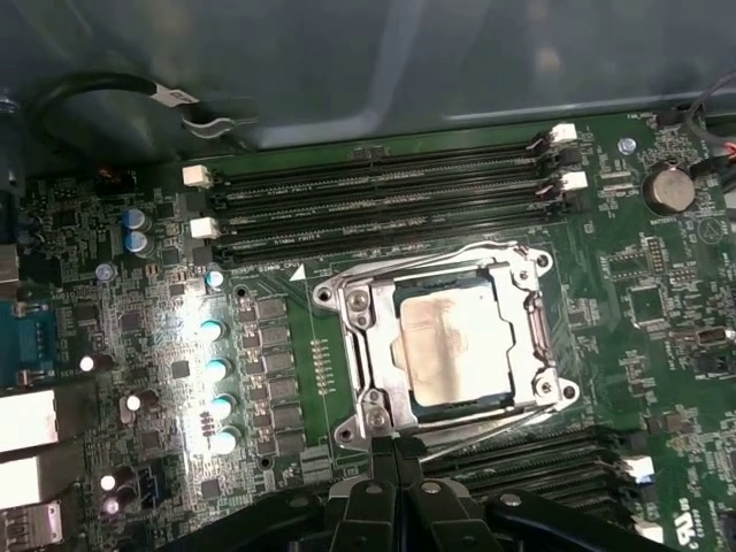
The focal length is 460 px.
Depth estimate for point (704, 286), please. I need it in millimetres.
204 mm
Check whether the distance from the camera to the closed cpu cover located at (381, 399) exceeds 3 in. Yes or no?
yes
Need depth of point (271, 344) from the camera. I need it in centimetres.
17.4 cm
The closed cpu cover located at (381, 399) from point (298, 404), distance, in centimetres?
3.2 cm
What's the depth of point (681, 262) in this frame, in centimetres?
20.4 cm
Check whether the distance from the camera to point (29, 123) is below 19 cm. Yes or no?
yes
